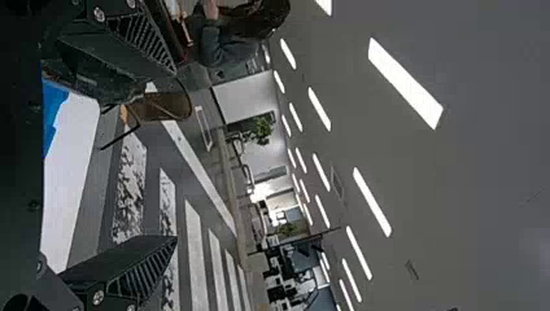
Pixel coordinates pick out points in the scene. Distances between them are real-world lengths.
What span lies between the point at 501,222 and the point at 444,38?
4.724ft

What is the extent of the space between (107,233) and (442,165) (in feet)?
9.171

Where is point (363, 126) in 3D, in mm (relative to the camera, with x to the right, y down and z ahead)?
(1250, -413, 4168)

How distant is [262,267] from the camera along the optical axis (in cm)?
677.7

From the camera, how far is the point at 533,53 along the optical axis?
1520mm

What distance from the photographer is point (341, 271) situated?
28.352 ft

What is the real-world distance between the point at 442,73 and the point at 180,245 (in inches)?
121.33

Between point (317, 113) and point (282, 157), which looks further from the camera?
point (282, 157)

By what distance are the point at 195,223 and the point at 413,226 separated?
286.6 centimetres

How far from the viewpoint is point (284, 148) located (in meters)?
11.138

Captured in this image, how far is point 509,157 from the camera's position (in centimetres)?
184.2

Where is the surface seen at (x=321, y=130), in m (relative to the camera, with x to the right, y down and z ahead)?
(0.969, -0.559, 6.569)

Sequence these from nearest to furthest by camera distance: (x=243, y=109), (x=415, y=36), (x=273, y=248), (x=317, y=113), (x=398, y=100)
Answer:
(x=415, y=36), (x=398, y=100), (x=317, y=113), (x=273, y=248), (x=243, y=109)

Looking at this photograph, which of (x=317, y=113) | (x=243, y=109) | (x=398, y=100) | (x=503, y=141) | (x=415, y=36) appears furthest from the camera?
(x=243, y=109)

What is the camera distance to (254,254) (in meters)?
6.814

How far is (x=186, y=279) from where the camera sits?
9.805 feet

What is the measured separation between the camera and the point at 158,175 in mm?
3182

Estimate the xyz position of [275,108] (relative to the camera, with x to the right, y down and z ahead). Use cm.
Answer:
(-14.1, -173.7, 1063.7)

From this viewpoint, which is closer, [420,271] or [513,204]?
[513,204]

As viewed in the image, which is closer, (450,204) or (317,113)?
(450,204)

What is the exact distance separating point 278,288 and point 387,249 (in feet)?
16.743

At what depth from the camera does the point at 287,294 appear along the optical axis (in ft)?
29.666

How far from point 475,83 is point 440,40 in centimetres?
45.4
